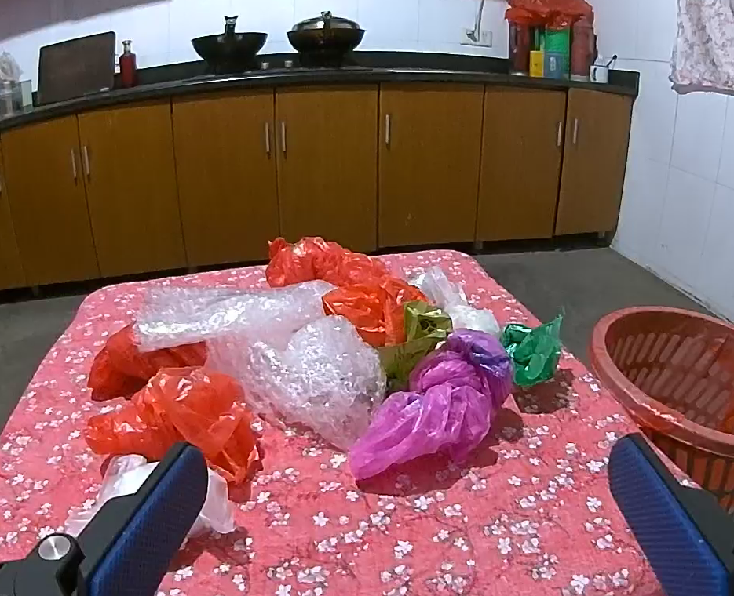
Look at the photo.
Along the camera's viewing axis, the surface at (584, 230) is 2.03 meters out.
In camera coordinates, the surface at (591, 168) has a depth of 1.90 meters.
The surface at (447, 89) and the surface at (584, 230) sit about 0.91 meters from each other.
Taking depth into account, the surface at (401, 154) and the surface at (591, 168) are 0.86 meters apart.
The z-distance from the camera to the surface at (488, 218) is 1.93 meters.
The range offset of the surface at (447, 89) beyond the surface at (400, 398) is 1.36 meters.
